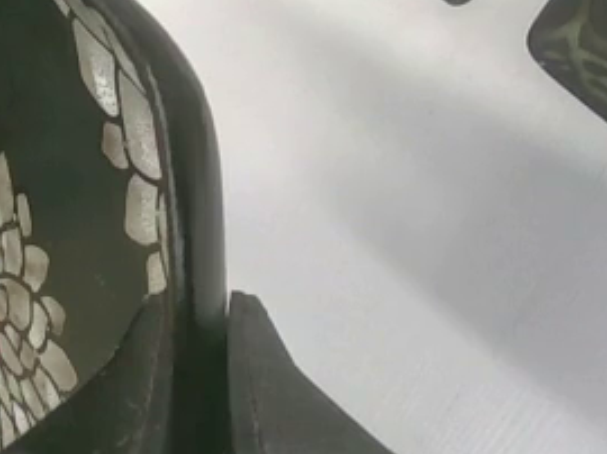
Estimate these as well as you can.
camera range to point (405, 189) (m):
0.471
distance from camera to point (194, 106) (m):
0.143
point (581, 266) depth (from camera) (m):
0.402
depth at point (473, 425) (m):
0.419
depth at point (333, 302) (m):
0.486
